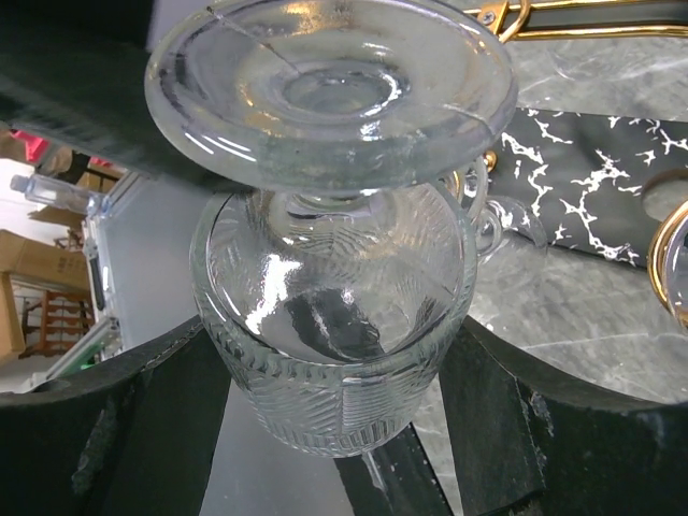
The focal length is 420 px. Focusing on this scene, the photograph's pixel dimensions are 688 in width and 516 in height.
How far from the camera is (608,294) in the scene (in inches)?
15.90

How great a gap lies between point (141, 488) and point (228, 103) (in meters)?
0.073

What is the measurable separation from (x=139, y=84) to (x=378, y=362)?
0.086 m

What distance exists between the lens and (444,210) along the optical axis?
10.5 centimetres

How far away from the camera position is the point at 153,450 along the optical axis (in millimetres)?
81

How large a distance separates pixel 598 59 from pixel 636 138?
0.111 metres

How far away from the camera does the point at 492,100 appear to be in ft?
0.261

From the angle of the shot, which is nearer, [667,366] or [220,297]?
[220,297]

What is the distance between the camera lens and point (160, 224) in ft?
2.733

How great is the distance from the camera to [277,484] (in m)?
0.564

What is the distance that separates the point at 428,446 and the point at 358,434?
1.305ft

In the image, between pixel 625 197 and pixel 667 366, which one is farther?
pixel 625 197

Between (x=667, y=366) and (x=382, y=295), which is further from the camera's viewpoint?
(x=667, y=366)

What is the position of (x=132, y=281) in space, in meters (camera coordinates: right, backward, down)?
(-0.446, -0.856, 0.052)

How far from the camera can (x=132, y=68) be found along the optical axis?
10.3 cm

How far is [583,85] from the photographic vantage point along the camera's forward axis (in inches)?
17.79

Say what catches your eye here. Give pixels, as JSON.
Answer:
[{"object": "glass", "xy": [334, 274]}]

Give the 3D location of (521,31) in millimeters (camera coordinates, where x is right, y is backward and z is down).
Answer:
(87, -214, -115)
